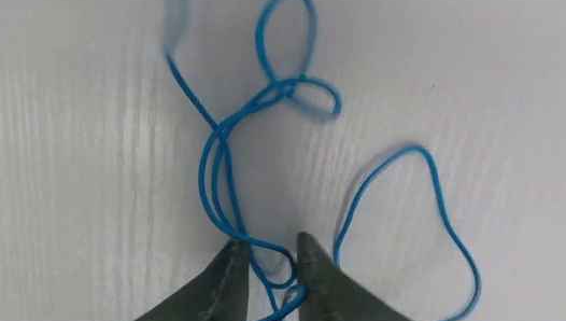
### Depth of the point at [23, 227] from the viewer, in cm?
around 14 centimeters

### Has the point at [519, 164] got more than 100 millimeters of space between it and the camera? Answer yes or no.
yes

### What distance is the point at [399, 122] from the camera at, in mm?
around 150 millimeters

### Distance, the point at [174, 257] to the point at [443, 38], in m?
around 0.11 meters

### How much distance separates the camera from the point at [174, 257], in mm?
around 151 millimeters

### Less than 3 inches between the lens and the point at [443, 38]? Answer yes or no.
no

